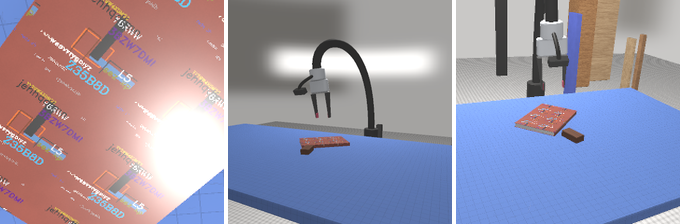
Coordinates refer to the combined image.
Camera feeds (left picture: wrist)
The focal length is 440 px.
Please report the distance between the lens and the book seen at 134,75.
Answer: I'd say 243 mm.
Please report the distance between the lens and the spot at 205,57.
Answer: I'd say 235 mm.
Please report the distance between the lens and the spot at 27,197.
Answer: I'd say 293 mm.
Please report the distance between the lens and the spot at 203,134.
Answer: I'd say 258 mm.
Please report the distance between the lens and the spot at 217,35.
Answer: I'd say 228 mm.
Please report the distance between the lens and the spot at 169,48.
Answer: I'd say 233 mm.
